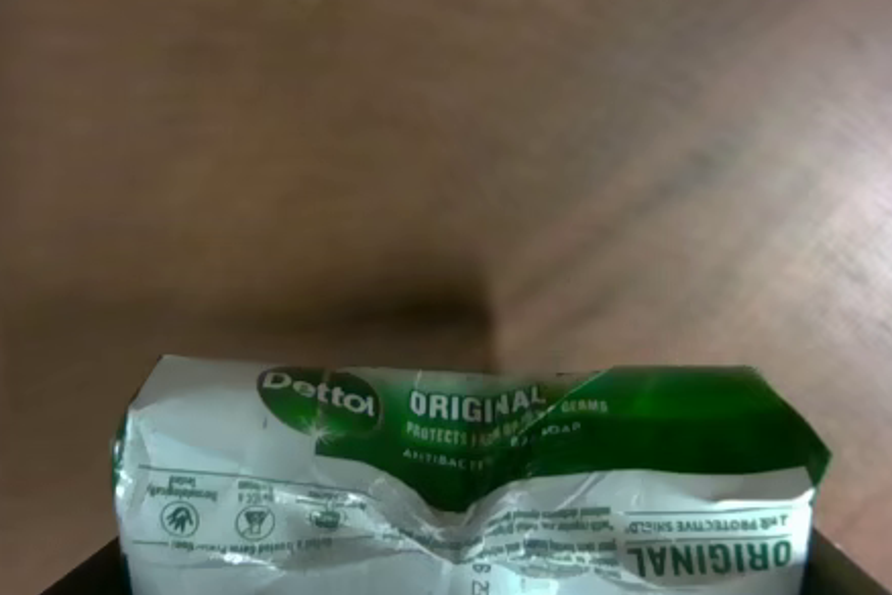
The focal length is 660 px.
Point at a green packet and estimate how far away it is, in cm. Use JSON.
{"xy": [406, 528], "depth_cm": 7.4}
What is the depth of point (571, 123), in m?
0.121
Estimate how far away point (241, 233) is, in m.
0.129
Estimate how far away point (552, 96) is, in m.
0.120
